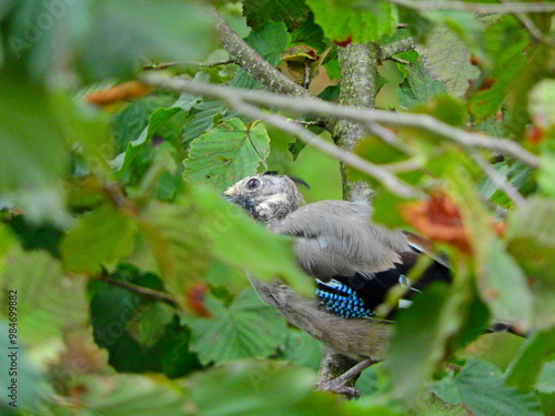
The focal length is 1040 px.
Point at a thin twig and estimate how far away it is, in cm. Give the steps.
Location: (350, 113)
Edge pixels: (143, 77), (536, 156)
Size in pixels = √((536 - 143)² + (156 - 77)²) = 401 px
Actual size ≈ 28.6 cm
Distance from the camera = focal length × actual size / size in pixels = 1040 × 28.6 / 401 = 74.2 cm
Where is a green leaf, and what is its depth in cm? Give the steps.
Location: (248, 242)
Edge pixels: (190, 195), (313, 292)
Size in pixels = √((313 - 190)² + (292 - 195)²) = 157 px
Actual size ≈ 11.2 cm
Distance from the camera = focal length × actual size / size in pixels = 1040 × 11.2 / 157 = 74.2 cm
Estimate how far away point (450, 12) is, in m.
0.79
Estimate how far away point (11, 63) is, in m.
0.67
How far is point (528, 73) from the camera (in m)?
0.85
